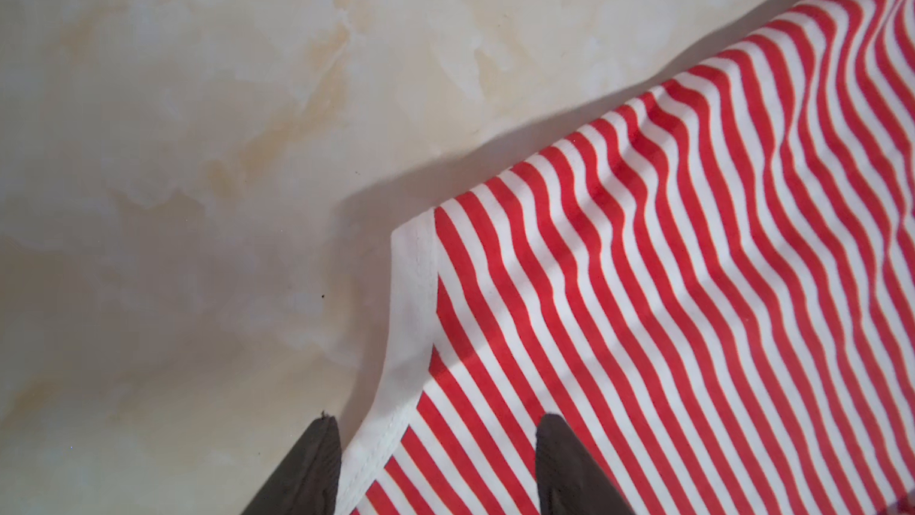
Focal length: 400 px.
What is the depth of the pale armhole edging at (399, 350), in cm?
11.9
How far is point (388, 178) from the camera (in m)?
0.124
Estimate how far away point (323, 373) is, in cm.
12.7
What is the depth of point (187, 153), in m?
0.116
